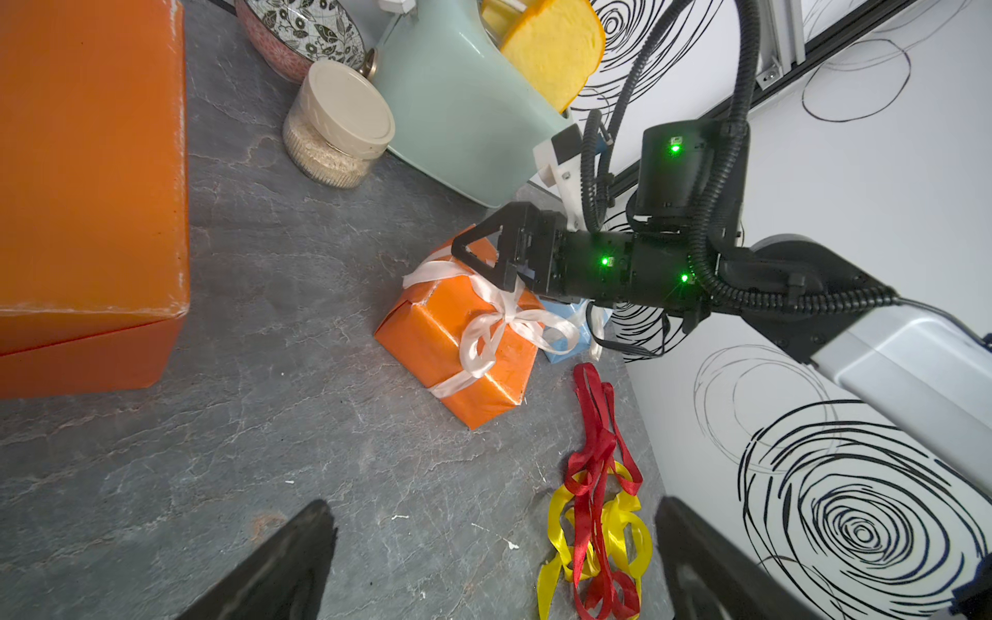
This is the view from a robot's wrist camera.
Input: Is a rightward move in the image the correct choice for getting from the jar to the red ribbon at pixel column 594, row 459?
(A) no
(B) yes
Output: B
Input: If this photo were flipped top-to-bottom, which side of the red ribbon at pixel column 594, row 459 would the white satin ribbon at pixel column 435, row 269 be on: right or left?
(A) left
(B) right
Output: A
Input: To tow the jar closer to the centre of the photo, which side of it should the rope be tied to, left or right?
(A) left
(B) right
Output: B
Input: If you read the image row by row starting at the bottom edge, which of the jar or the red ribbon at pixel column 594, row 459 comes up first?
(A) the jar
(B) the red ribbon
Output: B
